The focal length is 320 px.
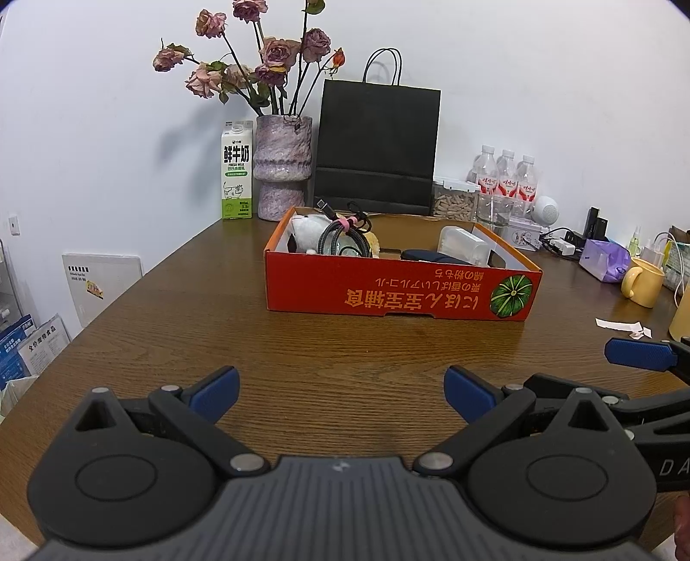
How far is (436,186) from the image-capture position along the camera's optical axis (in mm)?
669

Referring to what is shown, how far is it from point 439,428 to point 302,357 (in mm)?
138

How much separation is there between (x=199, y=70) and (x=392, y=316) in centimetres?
56.6

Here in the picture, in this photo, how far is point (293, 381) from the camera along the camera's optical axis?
26.3 cm

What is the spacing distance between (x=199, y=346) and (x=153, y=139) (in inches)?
30.11

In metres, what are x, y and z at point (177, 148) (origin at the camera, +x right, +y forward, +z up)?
(-0.459, 0.746, 0.388)

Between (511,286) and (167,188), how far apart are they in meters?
0.88

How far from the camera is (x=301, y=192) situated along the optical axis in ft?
2.35

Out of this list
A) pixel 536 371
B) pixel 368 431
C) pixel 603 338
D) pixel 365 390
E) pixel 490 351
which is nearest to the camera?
pixel 368 431

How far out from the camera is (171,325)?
0.32m

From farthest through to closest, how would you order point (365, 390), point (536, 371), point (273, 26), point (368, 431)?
1. point (273, 26)
2. point (536, 371)
3. point (365, 390)
4. point (368, 431)

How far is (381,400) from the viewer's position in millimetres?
249

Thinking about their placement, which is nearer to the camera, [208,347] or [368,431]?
[368,431]

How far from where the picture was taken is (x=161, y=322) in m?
0.32

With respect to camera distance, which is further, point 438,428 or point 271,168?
point 271,168

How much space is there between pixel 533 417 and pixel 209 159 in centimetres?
88.5

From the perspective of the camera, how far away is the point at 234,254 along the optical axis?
52.1 cm

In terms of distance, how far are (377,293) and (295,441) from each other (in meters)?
0.19

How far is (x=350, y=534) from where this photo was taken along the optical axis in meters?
0.04

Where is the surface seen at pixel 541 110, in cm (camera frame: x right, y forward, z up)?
(54.2, 65.5, 48.5)

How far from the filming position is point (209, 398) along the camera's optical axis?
11.1 centimetres

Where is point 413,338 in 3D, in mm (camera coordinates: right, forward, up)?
(74, 330, -53)

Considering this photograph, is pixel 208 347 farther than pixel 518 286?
No
